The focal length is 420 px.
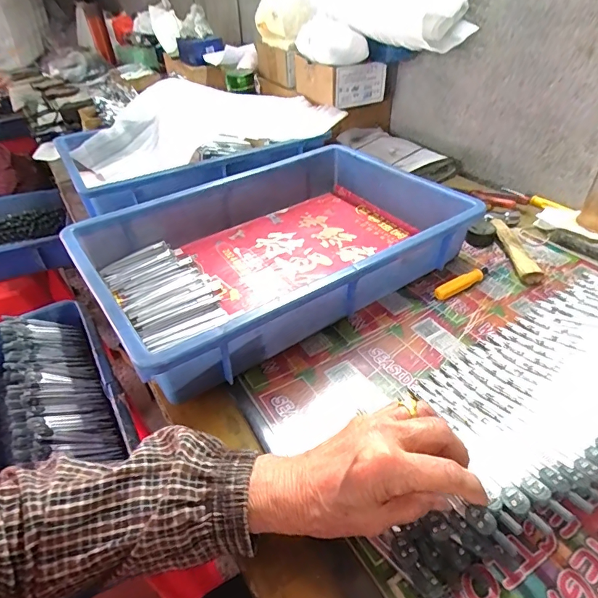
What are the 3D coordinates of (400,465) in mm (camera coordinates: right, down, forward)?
(58, 96, 244)

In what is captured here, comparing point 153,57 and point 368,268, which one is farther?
point 153,57

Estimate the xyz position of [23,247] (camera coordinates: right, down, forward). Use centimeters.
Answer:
(-53.1, -9.9, 81.4)

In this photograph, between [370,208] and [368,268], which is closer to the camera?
[368,268]

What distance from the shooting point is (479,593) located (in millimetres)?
269

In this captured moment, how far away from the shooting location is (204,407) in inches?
15.37

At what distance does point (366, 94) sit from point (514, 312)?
501mm

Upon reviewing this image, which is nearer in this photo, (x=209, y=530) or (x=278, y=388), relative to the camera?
(x=209, y=530)

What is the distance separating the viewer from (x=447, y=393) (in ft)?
1.252

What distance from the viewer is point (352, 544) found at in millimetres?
286

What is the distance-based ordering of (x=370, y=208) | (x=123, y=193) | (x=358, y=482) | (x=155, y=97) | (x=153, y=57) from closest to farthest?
1. (x=358, y=482)
2. (x=123, y=193)
3. (x=370, y=208)
4. (x=155, y=97)
5. (x=153, y=57)

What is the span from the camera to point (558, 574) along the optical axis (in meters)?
0.276

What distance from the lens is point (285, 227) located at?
62.9cm

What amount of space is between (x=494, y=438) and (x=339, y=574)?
0.151 meters

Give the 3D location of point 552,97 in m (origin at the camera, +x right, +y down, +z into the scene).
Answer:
(0.352, -0.279, 0.587)

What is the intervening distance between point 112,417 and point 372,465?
42.5cm

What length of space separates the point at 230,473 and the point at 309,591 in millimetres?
92

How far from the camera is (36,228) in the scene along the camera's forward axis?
0.947m

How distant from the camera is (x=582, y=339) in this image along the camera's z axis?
40.5 cm

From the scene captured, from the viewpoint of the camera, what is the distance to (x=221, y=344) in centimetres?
35.2

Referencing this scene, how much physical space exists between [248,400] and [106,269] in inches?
10.83

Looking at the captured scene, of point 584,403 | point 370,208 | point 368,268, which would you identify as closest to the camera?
point 584,403

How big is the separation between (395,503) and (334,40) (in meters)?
0.665
